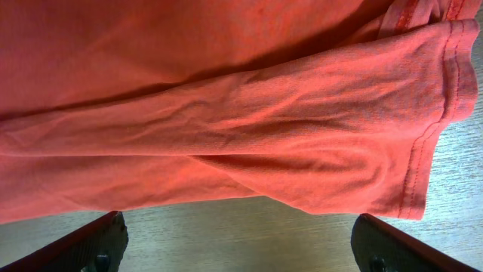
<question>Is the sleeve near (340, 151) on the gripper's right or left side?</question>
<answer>I'd say right.</answer>
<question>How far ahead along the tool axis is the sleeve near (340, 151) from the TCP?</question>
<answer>Roughly 9.8cm.</answer>
